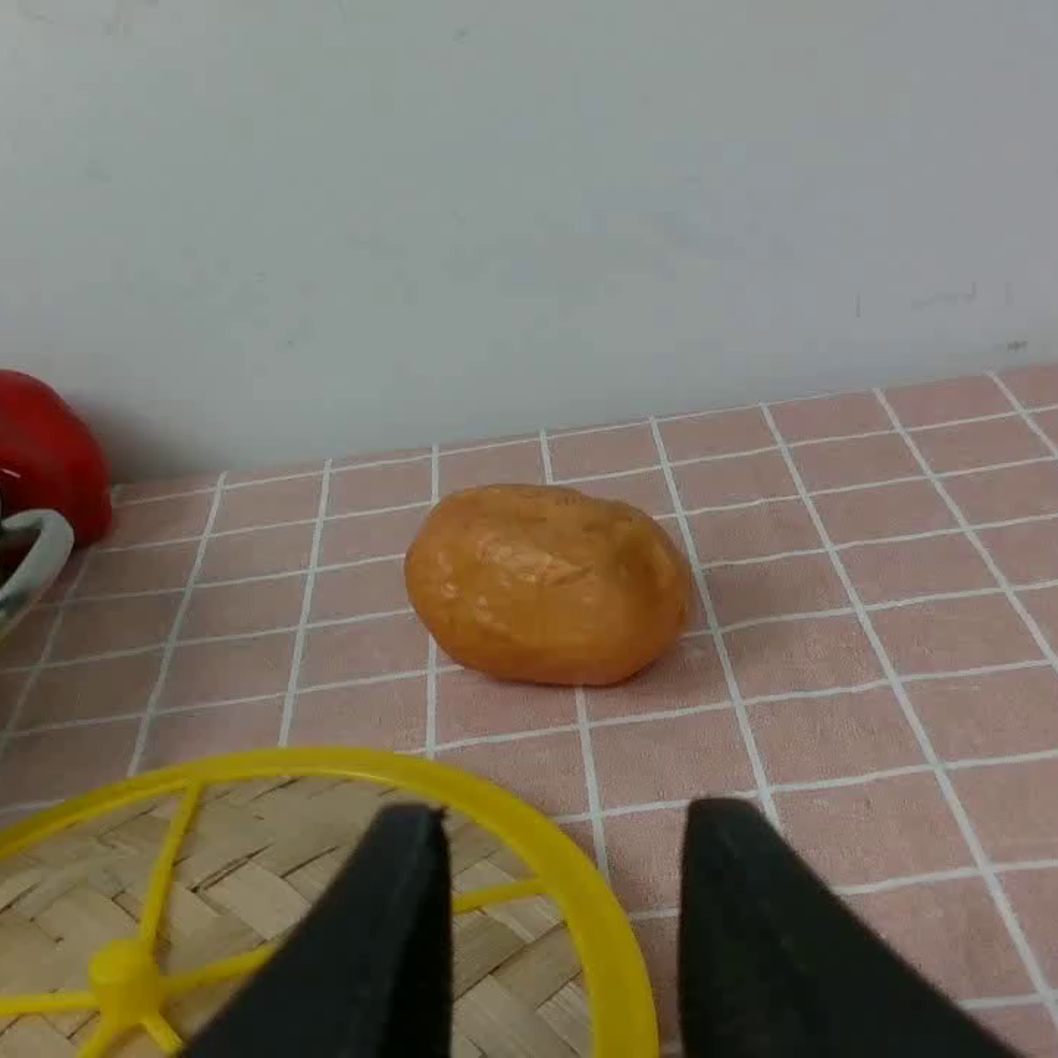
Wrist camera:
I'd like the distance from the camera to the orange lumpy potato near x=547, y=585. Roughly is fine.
roughly 40 centimetres
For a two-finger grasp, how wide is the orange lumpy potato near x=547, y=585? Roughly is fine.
roughly 6 centimetres
